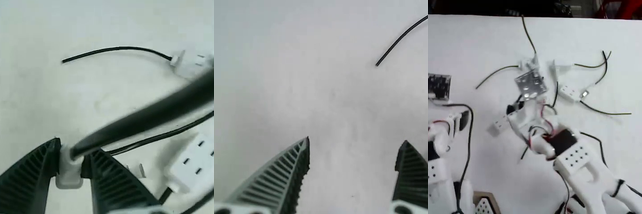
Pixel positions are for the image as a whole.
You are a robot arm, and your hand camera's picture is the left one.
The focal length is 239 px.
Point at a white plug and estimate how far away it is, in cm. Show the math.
Location: (67, 176)
Edge pixels: (59, 166), (81, 168)
Size in the image = √((81 − 59)² + (168 − 166)²) = 22 px
Real size ≈ 1.2 cm
Depth = focal length × real size / size in the image = 239 × 1.2 / 22 = 13.0 cm
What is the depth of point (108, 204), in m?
0.084
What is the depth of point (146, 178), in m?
0.224
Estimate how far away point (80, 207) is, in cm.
21.9
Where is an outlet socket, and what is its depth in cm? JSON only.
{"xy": [195, 164], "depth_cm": 22.6}
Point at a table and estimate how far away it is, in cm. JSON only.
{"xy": [13, 24], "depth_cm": 32.4}
